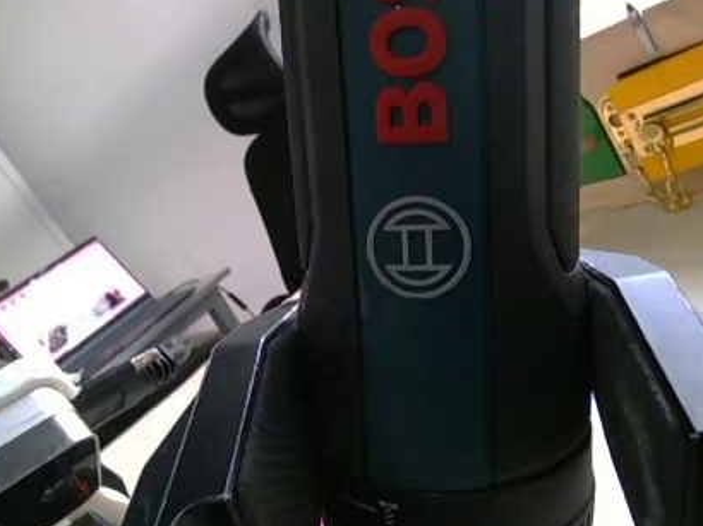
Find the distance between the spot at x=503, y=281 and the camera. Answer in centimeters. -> 7.1
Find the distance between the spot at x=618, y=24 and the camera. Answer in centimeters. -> 39.4
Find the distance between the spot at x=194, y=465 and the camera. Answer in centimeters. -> 6.5
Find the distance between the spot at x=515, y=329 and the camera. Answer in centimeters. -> 7.3
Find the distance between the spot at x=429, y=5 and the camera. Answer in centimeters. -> 6.5
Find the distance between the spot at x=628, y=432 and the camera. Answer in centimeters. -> 6.9
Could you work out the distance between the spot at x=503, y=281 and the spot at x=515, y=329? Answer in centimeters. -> 0.6
